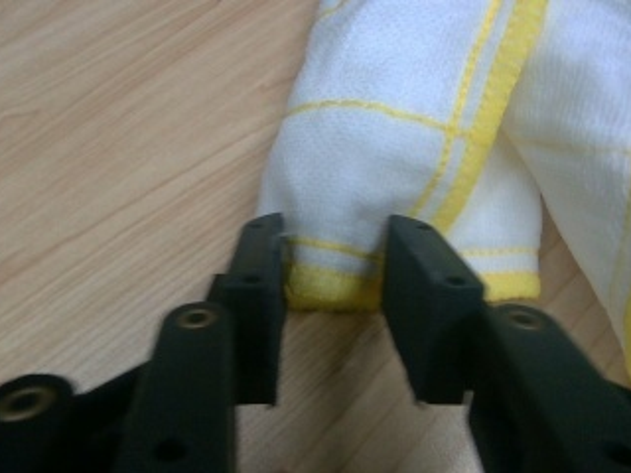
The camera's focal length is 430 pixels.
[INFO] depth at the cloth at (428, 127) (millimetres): 98
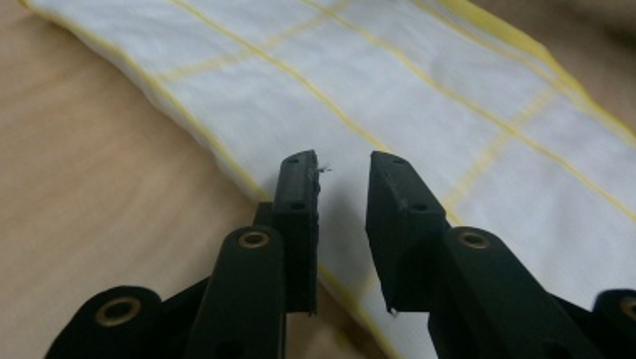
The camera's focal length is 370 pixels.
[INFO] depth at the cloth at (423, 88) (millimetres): 160
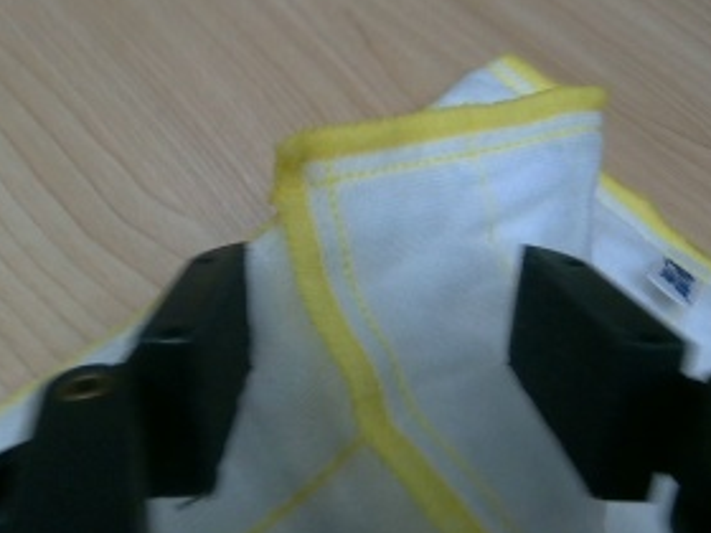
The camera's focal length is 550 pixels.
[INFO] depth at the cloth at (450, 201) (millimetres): 136
